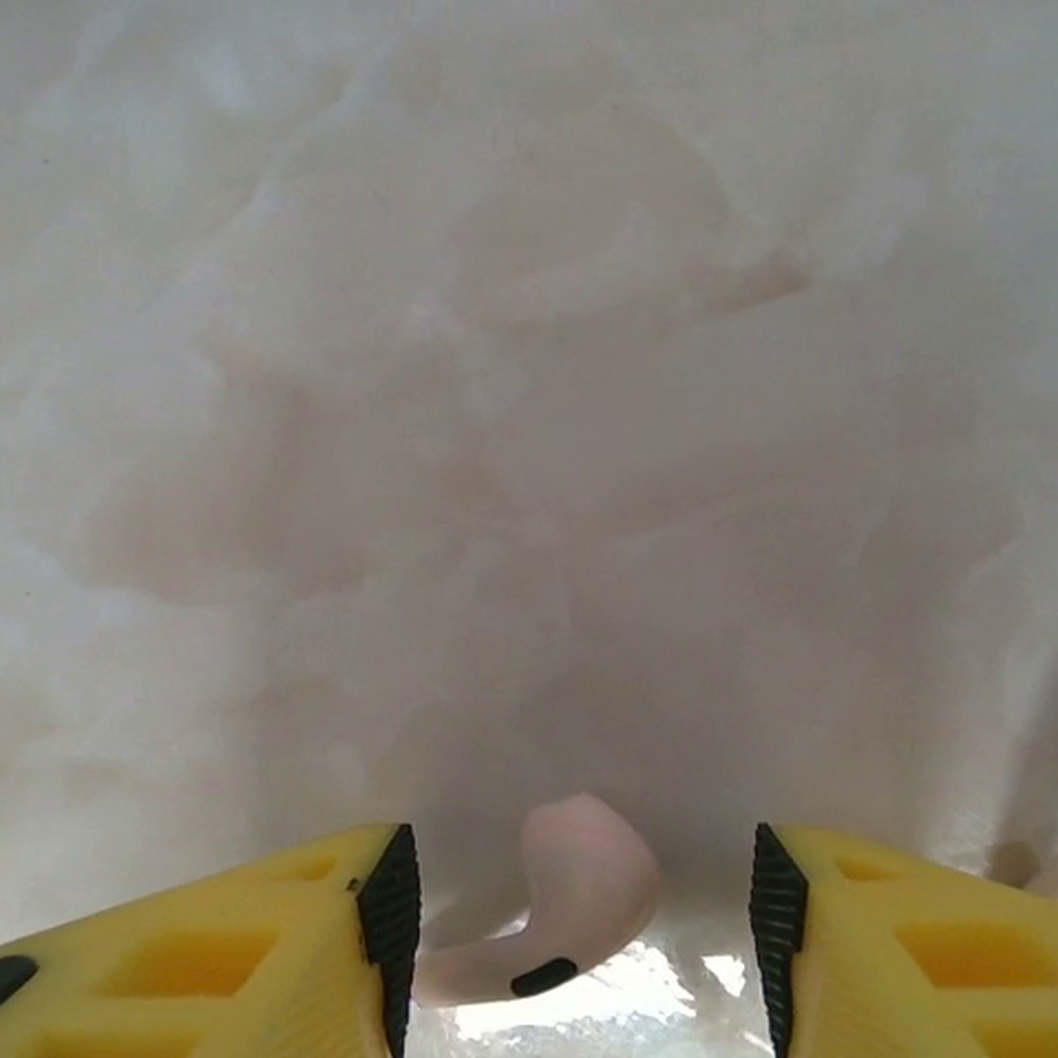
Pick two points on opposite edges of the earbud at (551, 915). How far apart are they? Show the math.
Real span ≈ 2.4 cm
Opposite edges: (487, 1001), (624, 820)
Span in pixels = √((624 − 487)² + (1001 − 820)²) = 227 px
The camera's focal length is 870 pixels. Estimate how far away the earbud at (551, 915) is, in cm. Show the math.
Depth = focal length × real span / span in pixels = 870 × 2.4 / 227 = 9.2 cm
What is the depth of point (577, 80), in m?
0.089
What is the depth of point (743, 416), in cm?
9.2
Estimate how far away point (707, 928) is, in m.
0.099
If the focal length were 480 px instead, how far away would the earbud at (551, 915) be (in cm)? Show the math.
Depth = focal length × real span / span in pixels = 480 × 2.4 / 227 = 5.1 cm
